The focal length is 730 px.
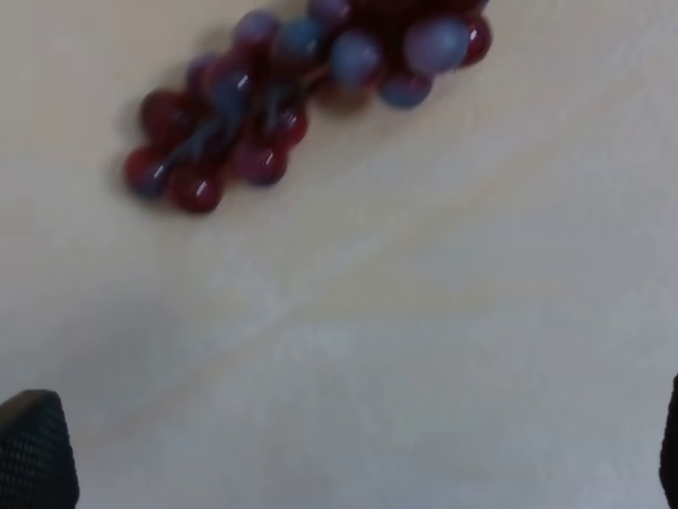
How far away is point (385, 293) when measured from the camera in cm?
27.3

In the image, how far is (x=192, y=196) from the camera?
9.79 inches

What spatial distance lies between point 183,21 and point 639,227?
0.18 m

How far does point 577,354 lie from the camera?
0.911ft

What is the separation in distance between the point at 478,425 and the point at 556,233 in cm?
7.9

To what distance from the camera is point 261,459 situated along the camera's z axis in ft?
0.92

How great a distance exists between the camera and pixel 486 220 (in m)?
0.27

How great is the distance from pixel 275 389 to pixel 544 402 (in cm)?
10.3

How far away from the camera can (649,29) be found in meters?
0.26

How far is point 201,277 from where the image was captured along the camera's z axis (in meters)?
0.27

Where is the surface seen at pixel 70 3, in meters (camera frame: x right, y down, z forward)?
(-0.094, -0.088, 0.260)

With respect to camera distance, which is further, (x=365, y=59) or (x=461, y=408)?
(x=461, y=408)

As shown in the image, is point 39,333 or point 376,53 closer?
point 376,53

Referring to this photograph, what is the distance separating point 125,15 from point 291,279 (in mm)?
110

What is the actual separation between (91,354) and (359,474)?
11.1cm

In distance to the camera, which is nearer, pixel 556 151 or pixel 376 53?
pixel 376 53

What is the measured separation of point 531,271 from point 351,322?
0.229 ft

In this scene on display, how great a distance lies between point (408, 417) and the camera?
0.28 m

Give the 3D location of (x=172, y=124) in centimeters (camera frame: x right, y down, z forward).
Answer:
(-5.6, -4.4, 25.0)

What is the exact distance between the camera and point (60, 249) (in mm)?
269

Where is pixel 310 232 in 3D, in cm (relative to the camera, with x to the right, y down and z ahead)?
(-1.1, -0.8, 27.0)
